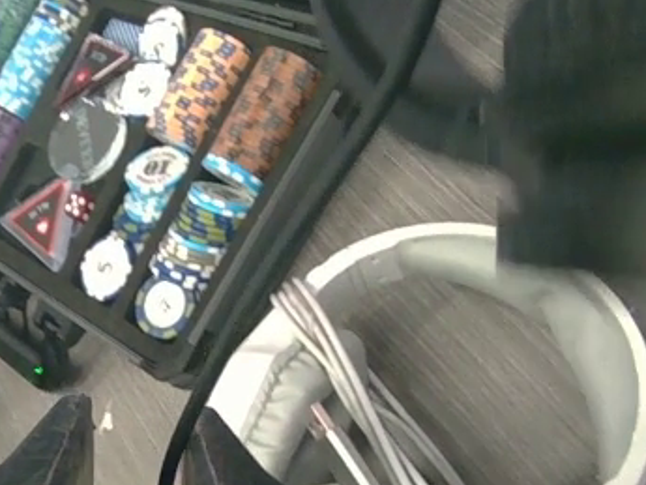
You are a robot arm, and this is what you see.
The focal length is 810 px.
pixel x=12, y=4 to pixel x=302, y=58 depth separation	12.7 cm
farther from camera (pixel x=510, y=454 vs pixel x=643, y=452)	pixel x=510, y=454
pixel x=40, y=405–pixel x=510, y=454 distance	30.7 cm
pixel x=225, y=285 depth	43.9 cm
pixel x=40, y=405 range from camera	52.8 cm
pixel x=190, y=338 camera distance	43.7 cm
